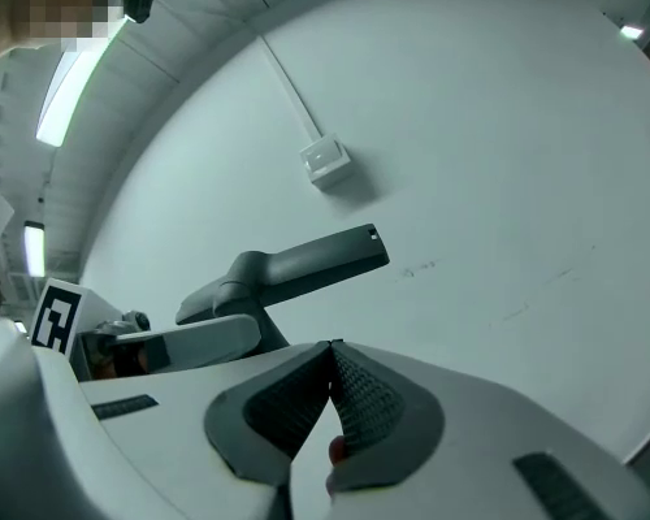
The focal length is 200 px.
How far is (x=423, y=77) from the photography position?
31.6 cm

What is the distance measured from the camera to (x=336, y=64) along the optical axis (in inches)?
15.57

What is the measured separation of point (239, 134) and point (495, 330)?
31.20 inches

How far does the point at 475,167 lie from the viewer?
28.9 cm

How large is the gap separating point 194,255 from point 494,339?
2.493 feet

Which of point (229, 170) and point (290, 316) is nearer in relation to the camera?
point (290, 316)

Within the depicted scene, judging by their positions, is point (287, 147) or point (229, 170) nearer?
point (287, 147)

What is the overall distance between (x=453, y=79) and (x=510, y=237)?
38.1 cm

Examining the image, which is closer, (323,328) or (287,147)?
(323,328)

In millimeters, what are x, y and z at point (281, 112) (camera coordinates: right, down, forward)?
(-125, -403, 447)

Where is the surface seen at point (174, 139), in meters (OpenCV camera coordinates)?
(-0.687, -0.521, 0.665)

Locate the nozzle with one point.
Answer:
[294, 268]

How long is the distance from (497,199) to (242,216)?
1.844 ft

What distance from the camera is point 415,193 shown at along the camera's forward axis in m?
0.33

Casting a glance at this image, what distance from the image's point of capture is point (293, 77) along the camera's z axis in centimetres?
44.3

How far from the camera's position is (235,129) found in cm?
50.9

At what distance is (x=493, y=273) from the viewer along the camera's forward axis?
27.9 cm

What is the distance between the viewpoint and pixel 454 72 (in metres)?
0.29
